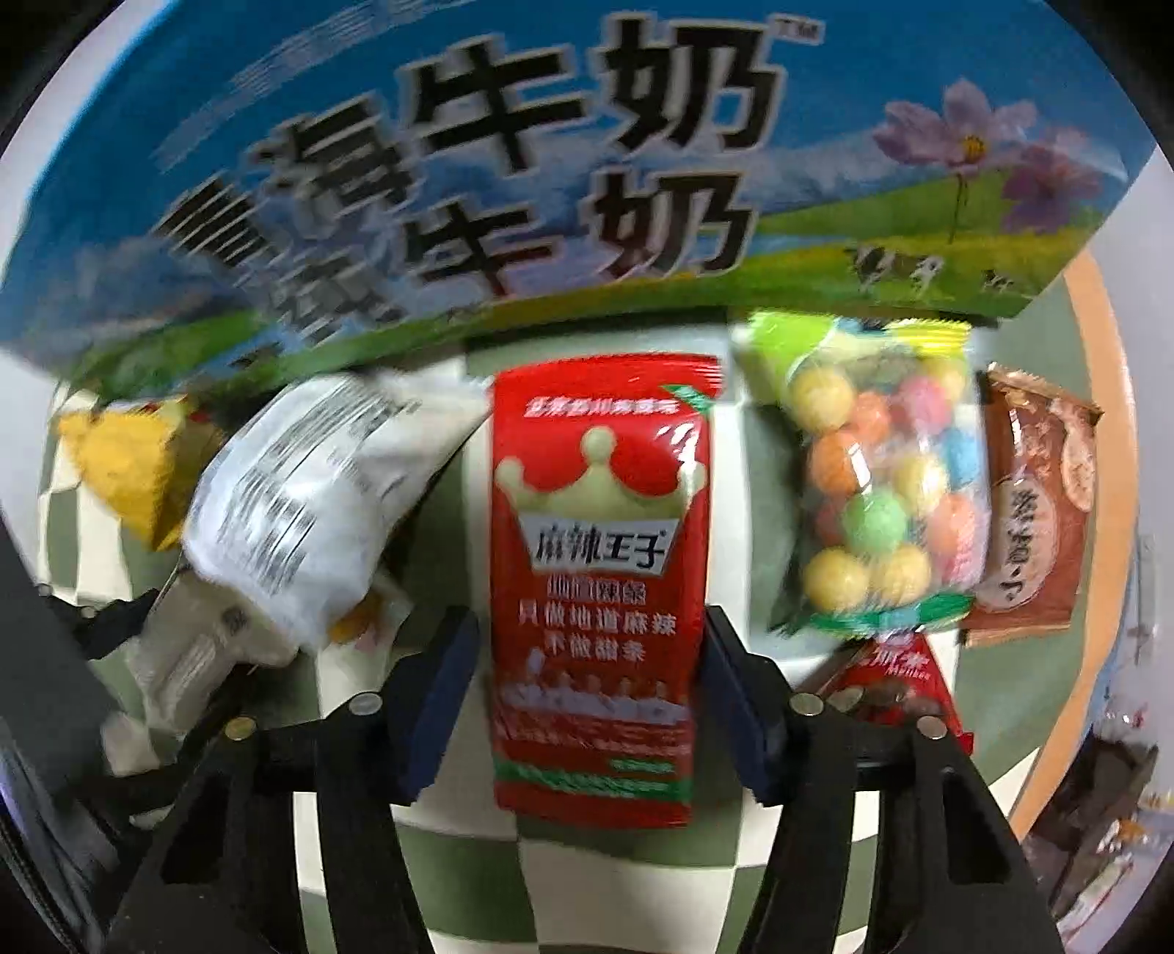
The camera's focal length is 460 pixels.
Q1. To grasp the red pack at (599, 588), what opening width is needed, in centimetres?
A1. 5.3 cm

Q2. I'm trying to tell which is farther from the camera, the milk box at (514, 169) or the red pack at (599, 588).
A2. The red pack

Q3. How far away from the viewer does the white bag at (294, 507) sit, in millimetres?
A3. 94 mm

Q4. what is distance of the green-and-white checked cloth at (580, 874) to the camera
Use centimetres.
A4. 12.0 cm

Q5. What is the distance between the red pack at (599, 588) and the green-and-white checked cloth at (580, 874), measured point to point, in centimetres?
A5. 11.4 cm

